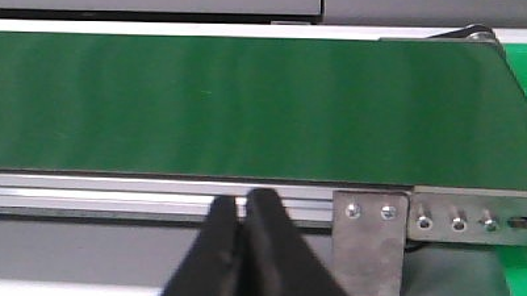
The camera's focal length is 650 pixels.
Input: How far does the hand have to reach forward to get level with the metal bracket at (369, 219) in inches? Format: JSON
Output: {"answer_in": 6.2}
Input: Is the metal bracket at (369, 219) found on the right side of the jaws from the camera's view? Format: JSON
Output: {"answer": true}
